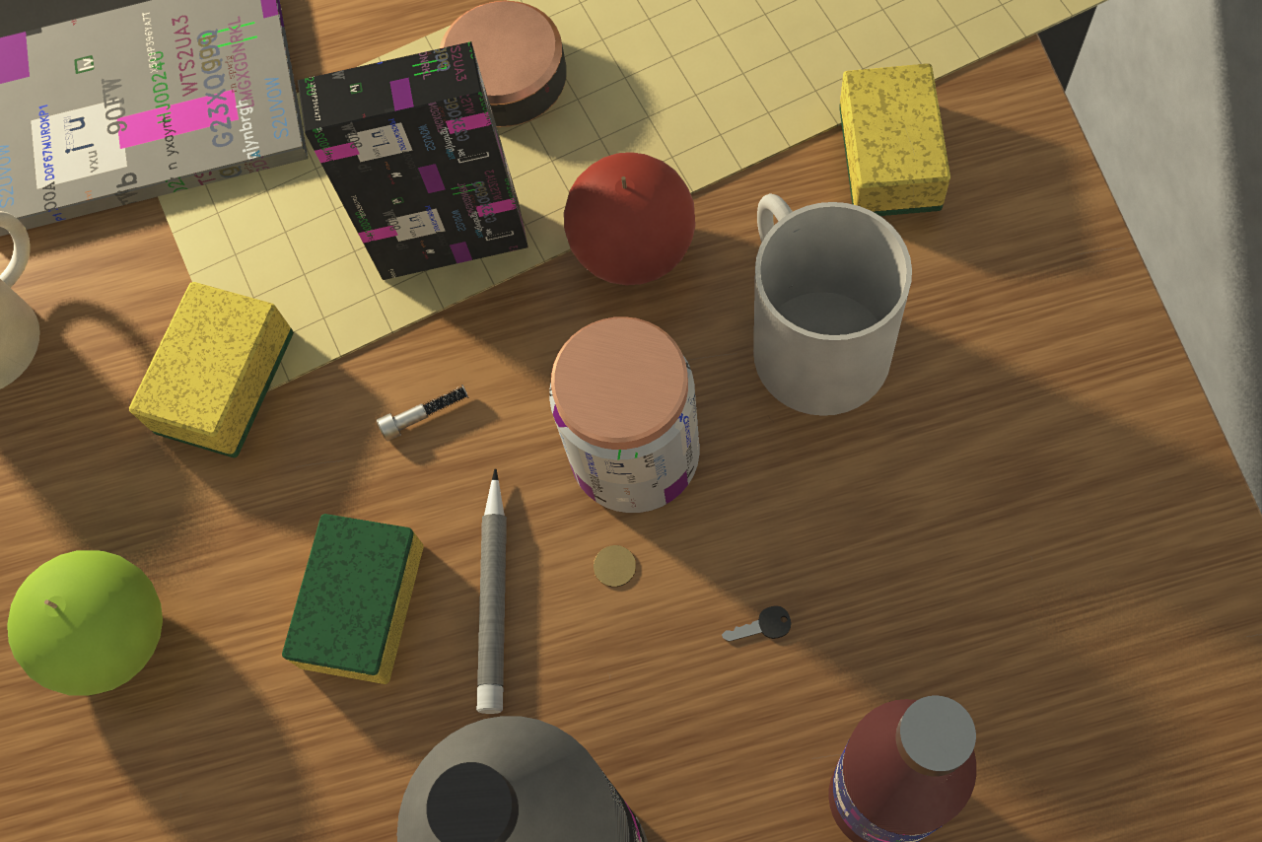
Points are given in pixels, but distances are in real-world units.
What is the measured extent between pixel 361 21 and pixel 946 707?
2.226 feet

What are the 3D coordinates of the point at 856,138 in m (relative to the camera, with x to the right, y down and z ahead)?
(0.144, -0.181, 0.868)

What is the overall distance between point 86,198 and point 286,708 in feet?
1.257

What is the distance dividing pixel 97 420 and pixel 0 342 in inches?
3.00

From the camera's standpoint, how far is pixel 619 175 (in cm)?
83.0

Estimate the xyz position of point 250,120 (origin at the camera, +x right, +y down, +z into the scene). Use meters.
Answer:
(-0.263, -0.208, 0.940)

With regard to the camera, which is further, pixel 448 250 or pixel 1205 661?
pixel 448 250

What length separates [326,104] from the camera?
746mm

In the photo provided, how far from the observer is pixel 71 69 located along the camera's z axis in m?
0.968

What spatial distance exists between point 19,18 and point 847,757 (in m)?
1.819

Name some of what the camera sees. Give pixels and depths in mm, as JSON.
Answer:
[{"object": "box", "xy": [415, 159], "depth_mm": 784}]

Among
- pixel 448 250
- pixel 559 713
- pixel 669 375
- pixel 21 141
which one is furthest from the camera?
pixel 21 141

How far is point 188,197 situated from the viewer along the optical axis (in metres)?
0.938

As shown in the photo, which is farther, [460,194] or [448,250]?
[448,250]

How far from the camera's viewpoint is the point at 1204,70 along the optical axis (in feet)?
3.815

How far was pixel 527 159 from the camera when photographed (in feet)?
3.047

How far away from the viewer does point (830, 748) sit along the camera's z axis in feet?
2.532

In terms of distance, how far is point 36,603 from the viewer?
759mm
